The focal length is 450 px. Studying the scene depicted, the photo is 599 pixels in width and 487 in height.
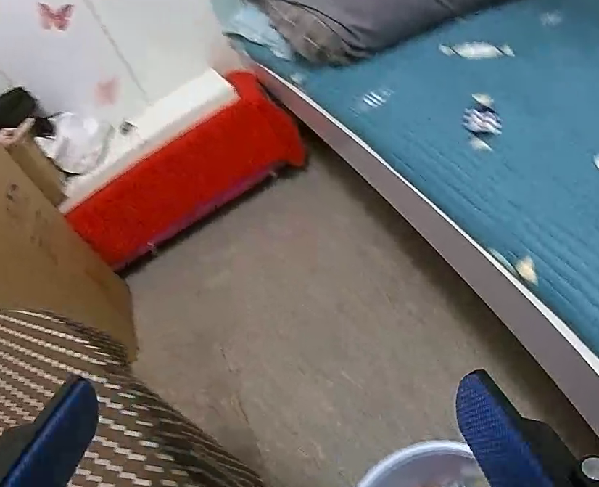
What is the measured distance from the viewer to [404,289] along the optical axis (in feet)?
3.60

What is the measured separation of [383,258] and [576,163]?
0.65 meters

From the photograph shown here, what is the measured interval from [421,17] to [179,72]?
938 millimetres

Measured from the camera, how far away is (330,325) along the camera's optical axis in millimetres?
1117

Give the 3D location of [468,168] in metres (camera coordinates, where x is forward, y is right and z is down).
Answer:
(0.680, 0.273, -0.121)

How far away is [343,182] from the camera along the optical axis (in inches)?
57.66

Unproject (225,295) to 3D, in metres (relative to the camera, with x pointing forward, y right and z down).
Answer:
(1.322, -0.222, 0.156)

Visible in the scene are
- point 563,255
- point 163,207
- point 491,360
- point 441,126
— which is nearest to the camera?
point 563,255

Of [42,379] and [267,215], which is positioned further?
[267,215]

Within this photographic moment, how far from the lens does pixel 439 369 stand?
3.024 feet

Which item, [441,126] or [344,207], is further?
[344,207]

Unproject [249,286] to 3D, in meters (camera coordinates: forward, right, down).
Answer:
(1.311, -0.146, 0.126)

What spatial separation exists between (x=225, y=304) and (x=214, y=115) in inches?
23.01

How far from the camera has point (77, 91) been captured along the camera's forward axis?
1.43 metres

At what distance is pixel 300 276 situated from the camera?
1261 mm

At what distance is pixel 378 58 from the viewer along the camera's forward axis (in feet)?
3.40

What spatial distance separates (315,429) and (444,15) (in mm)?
1079

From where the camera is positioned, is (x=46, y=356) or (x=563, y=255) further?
(x=563, y=255)

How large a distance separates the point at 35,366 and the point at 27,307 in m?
0.90

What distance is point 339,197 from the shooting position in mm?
1423

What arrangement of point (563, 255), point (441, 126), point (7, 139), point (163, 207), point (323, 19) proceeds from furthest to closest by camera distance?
1. point (163, 207)
2. point (7, 139)
3. point (323, 19)
4. point (441, 126)
5. point (563, 255)

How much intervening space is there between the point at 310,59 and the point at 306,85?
71mm

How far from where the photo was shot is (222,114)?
1.34 metres
